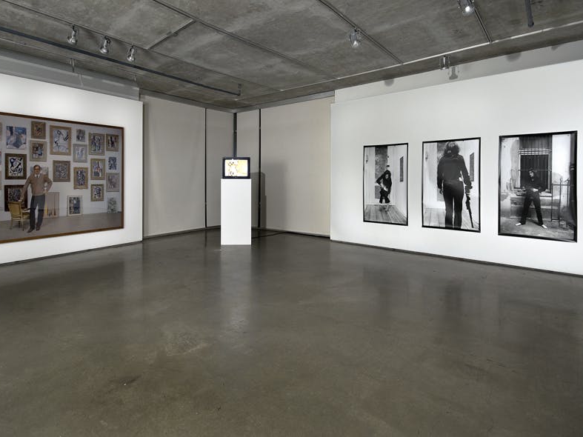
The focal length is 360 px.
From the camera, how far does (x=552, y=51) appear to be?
6637 millimetres

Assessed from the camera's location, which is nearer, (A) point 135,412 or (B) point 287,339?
(A) point 135,412

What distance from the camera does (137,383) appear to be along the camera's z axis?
2743 mm

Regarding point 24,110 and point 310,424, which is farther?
point 24,110

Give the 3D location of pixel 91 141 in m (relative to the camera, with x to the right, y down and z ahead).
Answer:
(-4.46, -1.71, 7.84)

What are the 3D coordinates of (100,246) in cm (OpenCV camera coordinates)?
(-443, 64, 814)

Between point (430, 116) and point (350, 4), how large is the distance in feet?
11.6

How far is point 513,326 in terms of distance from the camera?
13.3ft

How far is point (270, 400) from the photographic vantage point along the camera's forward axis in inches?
101

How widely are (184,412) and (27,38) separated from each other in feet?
21.9

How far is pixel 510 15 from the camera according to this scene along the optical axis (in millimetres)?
5447

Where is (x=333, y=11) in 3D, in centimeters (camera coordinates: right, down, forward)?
(61, -301, 528)

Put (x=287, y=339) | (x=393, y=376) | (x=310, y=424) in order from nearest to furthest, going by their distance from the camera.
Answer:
(x=310, y=424) → (x=393, y=376) → (x=287, y=339)

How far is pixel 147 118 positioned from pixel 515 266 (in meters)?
9.24

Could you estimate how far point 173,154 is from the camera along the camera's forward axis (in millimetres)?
10418

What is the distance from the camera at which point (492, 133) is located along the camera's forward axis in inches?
276

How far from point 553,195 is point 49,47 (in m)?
9.39

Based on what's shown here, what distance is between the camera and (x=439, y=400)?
104 inches

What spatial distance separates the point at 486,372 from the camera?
10.0ft

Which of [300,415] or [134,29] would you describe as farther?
[134,29]

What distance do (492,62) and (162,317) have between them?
7.52 m

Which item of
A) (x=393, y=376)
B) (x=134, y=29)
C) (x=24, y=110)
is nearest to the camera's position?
(x=393, y=376)

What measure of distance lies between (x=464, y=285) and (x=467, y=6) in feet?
12.8
